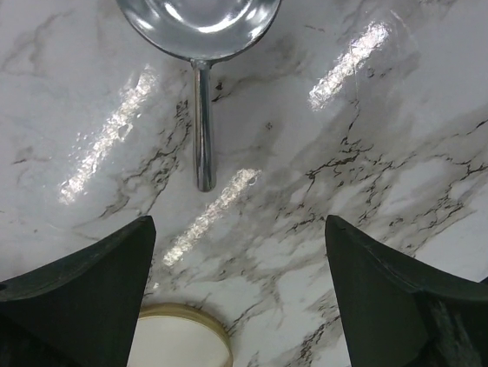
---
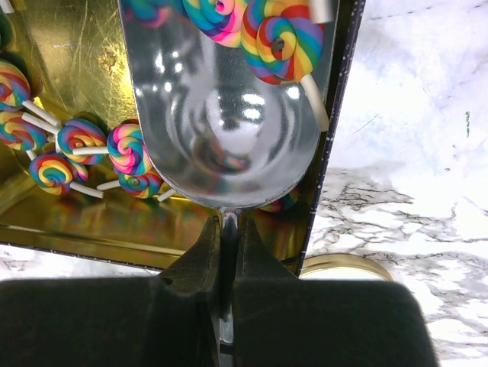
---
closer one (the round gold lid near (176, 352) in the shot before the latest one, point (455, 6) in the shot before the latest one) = point (455, 6) in the shot before the latest one
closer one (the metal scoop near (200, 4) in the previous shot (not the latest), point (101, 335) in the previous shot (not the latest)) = point (101, 335) in the previous shot (not the latest)
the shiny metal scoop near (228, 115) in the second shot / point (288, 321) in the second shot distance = 7.7 cm
